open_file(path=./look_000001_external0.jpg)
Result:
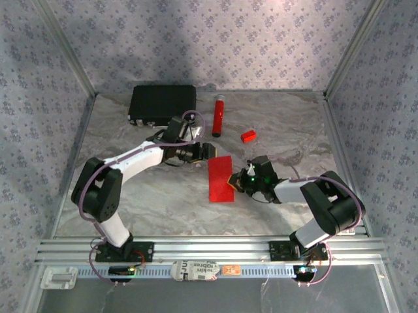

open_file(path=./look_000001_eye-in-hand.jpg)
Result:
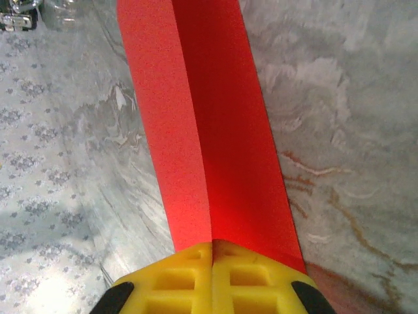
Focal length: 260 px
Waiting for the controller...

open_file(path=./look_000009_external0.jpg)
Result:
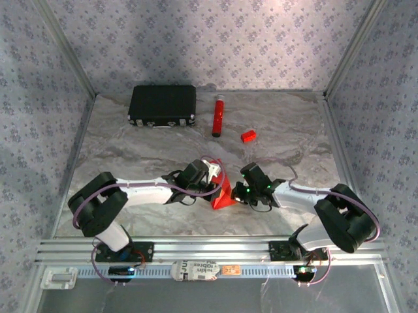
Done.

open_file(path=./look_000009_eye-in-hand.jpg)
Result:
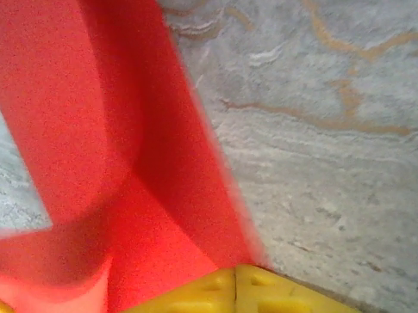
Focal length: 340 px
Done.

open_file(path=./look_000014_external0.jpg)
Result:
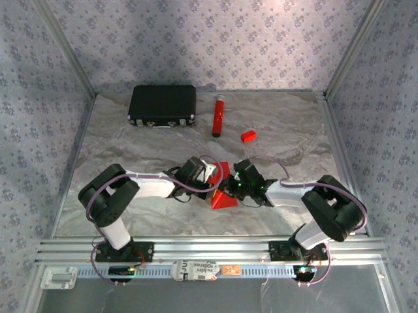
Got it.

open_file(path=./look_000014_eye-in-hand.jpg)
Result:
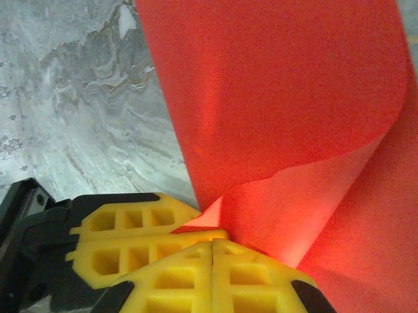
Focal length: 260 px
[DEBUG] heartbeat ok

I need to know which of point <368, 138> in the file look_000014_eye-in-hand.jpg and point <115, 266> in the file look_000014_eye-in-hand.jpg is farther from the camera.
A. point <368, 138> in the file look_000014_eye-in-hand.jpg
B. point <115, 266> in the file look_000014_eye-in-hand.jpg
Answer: B
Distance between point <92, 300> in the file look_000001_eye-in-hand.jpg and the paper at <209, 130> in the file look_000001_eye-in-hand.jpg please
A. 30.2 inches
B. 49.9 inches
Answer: A
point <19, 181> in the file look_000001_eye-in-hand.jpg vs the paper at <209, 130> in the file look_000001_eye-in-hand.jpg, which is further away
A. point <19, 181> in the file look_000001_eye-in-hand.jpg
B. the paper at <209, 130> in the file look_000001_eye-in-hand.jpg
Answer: A
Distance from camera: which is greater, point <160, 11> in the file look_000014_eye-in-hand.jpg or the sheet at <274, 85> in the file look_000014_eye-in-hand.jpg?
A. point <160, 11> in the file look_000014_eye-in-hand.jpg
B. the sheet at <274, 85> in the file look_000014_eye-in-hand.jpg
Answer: A
